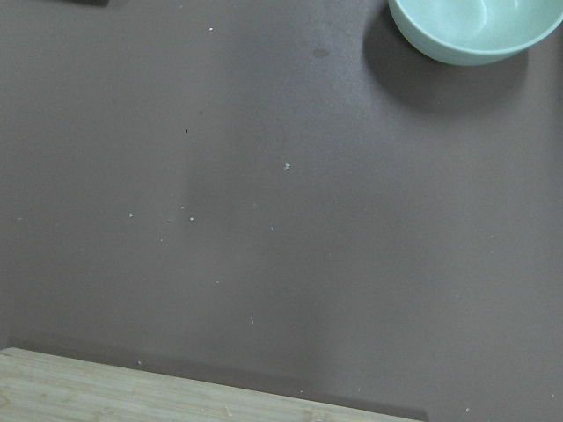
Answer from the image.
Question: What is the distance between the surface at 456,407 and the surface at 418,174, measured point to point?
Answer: 18.0 cm.

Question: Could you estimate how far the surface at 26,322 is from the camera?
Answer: 32.6 cm.

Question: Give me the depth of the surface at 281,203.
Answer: 32.9 cm.

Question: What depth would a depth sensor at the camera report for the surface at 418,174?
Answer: 32.8 cm.

